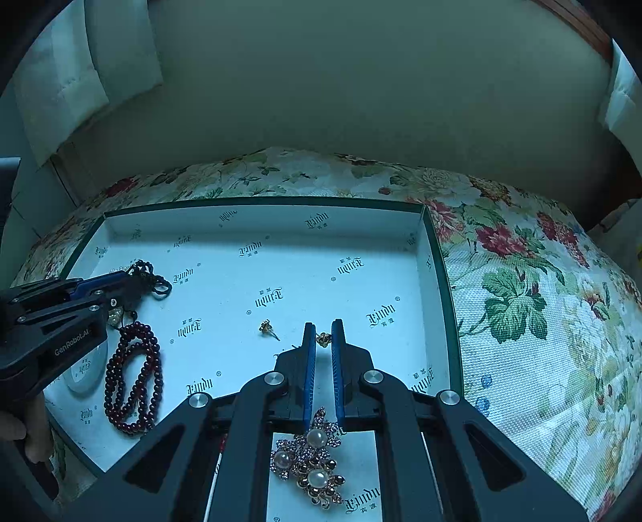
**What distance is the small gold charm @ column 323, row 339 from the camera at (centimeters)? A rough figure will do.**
It's 13 centimeters away.

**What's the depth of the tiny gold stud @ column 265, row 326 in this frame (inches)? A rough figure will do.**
About 6 inches from the camera.

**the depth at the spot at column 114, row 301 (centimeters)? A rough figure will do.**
12 centimeters, roughly.

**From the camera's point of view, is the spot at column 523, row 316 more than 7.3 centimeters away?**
Yes

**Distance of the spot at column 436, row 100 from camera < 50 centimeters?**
Yes

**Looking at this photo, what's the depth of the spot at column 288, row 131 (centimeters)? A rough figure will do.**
Close to 34 centimeters.

